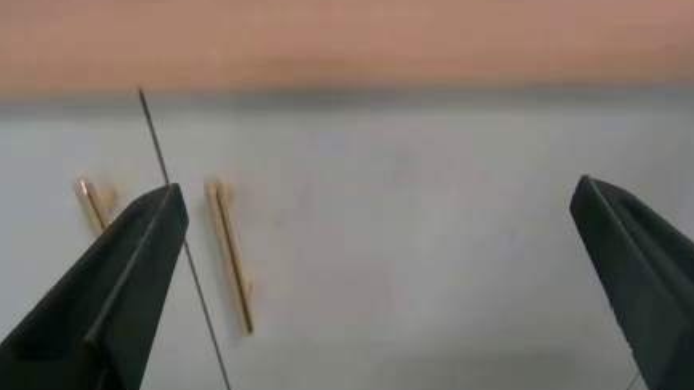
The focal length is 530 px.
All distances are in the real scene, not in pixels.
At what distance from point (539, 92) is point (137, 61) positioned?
0.739 feet

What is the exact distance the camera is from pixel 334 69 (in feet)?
0.926

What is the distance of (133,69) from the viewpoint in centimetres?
28.0

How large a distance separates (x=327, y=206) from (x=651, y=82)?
0.211 metres

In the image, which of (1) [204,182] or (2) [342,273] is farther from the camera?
(2) [342,273]

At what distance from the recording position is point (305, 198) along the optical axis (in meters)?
0.355

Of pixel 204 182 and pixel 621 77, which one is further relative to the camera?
pixel 204 182

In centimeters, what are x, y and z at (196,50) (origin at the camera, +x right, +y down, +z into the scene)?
(-8.3, -7.9, 29.2)

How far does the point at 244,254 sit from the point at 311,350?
0.140 metres

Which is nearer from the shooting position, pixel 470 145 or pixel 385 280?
pixel 470 145

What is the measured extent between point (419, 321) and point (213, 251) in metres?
0.189

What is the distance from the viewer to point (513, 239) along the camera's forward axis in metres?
0.391

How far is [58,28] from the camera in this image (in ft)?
1.080

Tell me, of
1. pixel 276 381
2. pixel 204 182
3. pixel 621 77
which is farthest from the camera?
pixel 276 381

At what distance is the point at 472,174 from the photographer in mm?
348

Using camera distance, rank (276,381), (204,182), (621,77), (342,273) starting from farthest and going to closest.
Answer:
(276,381)
(342,273)
(204,182)
(621,77)

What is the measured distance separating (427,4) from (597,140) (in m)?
0.140

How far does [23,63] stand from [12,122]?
4.1cm

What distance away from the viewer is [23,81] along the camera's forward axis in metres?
0.282

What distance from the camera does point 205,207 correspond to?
0.357 m

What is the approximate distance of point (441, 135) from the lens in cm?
32.6

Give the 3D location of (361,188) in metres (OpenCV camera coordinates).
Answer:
(0.009, -0.004, 0.351)

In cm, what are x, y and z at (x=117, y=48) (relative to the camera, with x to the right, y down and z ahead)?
(-12.9, -8.2, 29.7)
